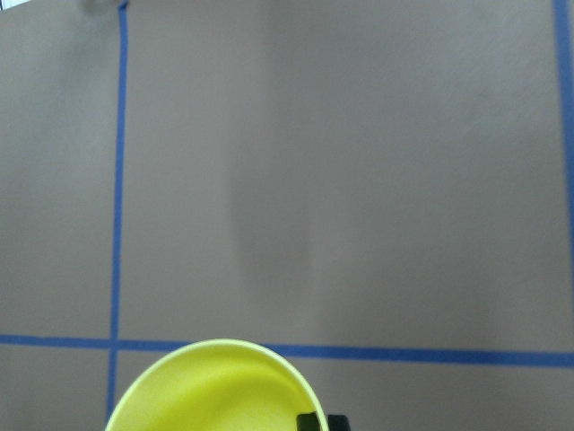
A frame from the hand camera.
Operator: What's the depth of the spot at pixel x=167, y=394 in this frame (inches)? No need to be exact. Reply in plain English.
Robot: It's about 7 in away.
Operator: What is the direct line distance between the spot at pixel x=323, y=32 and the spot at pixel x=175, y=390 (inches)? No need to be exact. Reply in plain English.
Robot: They're about 12 in apart.
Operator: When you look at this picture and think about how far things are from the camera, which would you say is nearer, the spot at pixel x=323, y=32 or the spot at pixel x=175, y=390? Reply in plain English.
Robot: The spot at pixel x=175, y=390.
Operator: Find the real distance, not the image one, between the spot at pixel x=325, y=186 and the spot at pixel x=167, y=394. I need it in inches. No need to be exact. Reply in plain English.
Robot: About 8 in, straight-line.
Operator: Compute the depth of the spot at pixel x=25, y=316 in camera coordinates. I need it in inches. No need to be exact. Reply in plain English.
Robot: Around 18 in.
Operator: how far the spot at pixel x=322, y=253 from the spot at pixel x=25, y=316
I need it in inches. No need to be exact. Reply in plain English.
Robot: Close to 13 in.
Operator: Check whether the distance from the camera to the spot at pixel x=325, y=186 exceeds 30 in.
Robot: No
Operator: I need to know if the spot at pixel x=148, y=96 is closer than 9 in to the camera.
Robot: No
